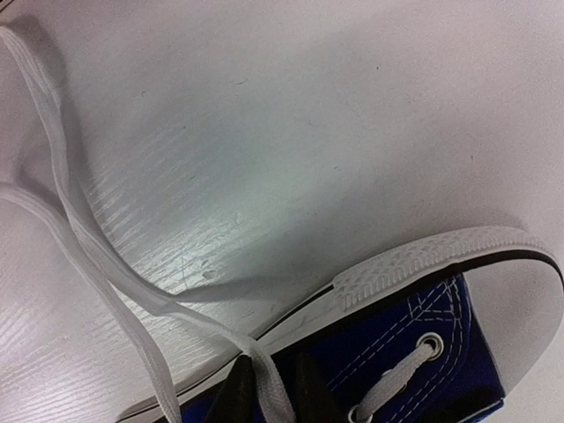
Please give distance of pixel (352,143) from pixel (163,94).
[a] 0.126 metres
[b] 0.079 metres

[b]

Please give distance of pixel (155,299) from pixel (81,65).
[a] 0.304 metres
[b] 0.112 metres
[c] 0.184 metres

[b]

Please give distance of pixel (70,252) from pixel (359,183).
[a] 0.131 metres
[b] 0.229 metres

[a]

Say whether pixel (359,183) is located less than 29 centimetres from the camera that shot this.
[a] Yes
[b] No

[a]

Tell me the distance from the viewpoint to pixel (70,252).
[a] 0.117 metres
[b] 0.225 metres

[a]

